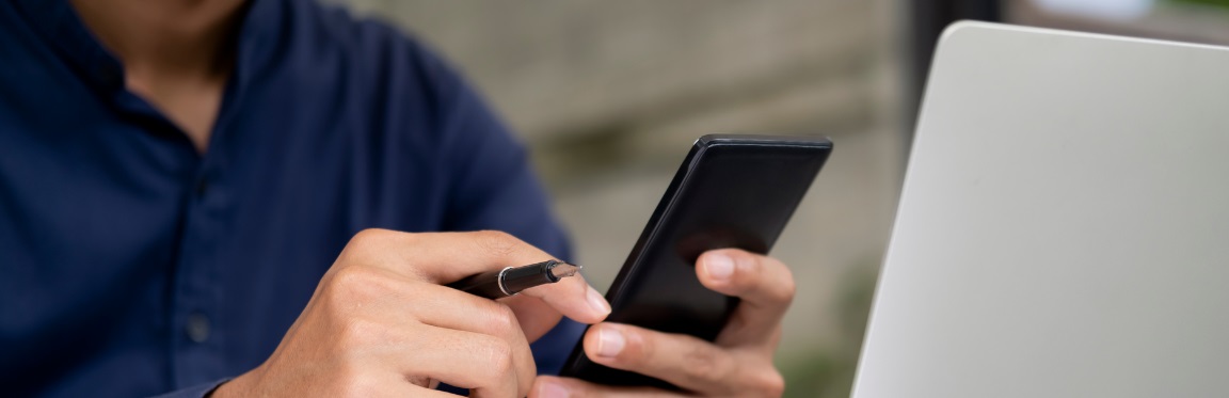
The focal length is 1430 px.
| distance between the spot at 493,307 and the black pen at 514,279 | 0.022 m |
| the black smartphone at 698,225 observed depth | 0.644 m |
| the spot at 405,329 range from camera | 0.571 m |
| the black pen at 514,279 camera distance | 0.581 m |
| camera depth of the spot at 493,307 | 0.596 m |
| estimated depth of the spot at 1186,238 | 0.574 m |
